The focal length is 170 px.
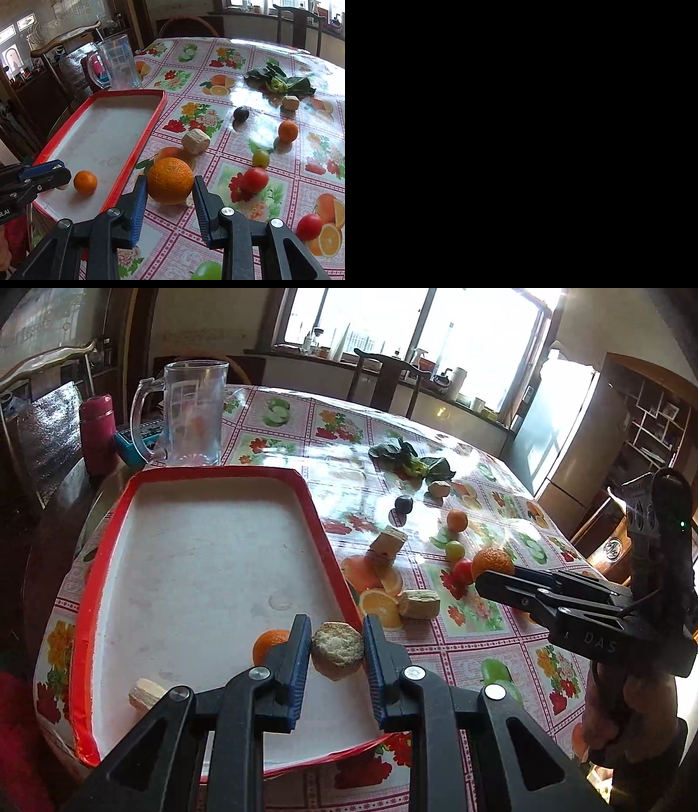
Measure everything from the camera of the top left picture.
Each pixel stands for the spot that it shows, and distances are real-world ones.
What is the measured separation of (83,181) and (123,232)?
0.551ft

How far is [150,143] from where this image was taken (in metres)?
0.279

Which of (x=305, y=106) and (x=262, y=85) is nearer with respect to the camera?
(x=305, y=106)

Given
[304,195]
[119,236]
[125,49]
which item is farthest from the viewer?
[125,49]

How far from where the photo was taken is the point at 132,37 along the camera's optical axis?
144.5 centimetres

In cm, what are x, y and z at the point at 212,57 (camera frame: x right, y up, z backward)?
(11.4, 23.5, -42.9)

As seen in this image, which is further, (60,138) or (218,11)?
(218,11)

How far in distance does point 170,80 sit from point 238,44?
0.800 ft

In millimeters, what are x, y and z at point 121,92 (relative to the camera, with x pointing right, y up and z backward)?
(-118, 110, -371)

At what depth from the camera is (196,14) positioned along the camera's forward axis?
1.357m

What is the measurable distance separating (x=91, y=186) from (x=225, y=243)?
199 millimetres

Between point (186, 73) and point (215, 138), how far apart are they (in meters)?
0.239

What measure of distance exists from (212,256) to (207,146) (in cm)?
14.9

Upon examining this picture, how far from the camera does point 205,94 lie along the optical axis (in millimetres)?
352

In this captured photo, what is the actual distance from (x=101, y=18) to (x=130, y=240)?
1.756 m

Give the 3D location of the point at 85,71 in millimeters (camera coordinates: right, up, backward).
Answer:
(-308, 242, -500)

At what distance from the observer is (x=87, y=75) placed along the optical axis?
51.2 cm

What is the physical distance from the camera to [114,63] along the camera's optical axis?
0.353 metres

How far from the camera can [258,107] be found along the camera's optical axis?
295mm

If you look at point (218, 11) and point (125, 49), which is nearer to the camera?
point (125, 49)

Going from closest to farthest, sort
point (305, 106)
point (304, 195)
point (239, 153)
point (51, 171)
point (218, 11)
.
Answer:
point (51, 171), point (304, 195), point (239, 153), point (305, 106), point (218, 11)

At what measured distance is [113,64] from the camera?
0.352 meters

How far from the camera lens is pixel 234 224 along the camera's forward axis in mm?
69
